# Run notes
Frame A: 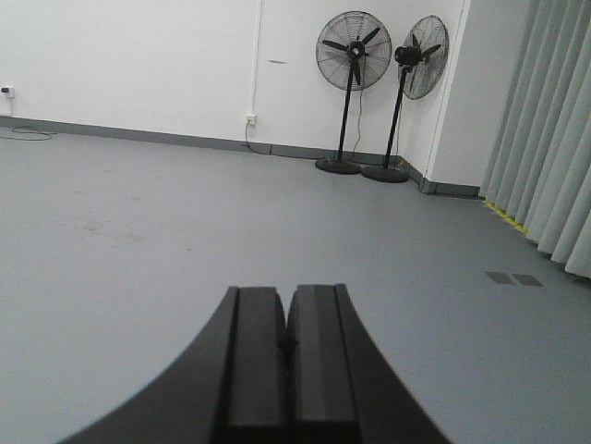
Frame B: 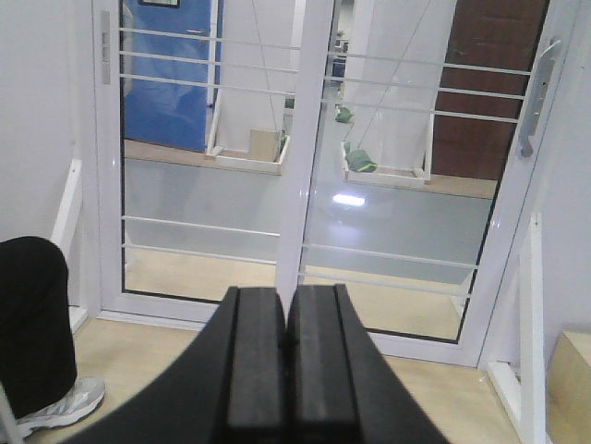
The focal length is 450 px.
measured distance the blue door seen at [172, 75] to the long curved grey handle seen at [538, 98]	1.06 meters.
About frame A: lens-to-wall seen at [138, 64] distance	3.77 meters.
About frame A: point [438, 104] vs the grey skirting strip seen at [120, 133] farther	The grey skirting strip seen at [120, 133].
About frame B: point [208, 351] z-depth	0.08 meters.
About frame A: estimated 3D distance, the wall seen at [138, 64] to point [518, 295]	3.21 meters.
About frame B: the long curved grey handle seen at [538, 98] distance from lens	1.28 meters.
